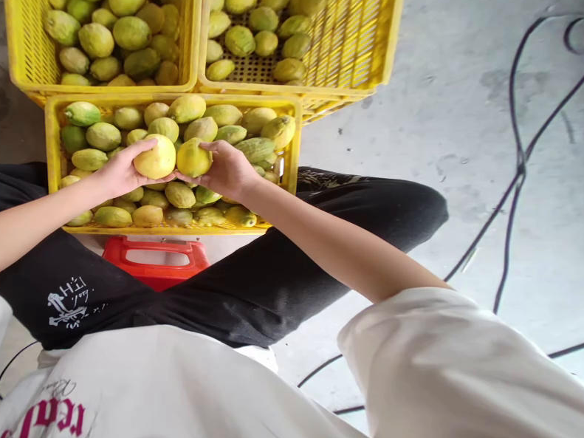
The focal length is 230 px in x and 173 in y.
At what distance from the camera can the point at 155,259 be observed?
63.4cm

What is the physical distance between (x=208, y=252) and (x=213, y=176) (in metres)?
0.429

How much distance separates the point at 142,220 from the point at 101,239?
0.310 metres

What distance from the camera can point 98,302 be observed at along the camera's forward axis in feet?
0.814

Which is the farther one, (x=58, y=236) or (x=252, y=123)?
(x=252, y=123)

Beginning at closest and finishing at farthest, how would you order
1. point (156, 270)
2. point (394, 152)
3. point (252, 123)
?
point (156, 270)
point (252, 123)
point (394, 152)

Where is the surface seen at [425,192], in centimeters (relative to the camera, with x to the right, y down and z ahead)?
(12.3, -3.8, 36.7)

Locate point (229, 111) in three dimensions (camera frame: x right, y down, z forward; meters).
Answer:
(-0.098, -0.264, 0.444)

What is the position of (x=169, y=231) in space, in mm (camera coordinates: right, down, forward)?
(-211, 32, 419)

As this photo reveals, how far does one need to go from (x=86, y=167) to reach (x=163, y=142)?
0.203 metres

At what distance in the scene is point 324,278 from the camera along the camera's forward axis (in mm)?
347

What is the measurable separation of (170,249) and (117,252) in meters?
0.142

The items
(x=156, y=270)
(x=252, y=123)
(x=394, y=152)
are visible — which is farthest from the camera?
(x=394, y=152)

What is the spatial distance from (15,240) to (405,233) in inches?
16.26

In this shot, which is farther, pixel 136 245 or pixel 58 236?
pixel 136 245

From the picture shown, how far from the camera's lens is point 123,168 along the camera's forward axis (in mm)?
238

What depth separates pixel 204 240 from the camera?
713mm

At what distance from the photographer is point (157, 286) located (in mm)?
381

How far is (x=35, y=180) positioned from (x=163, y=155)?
0.297m

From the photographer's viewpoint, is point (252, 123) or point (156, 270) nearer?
point (156, 270)

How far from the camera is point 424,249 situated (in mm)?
1141

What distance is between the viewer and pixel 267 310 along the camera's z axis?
1.108 feet

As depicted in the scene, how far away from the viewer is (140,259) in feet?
1.999
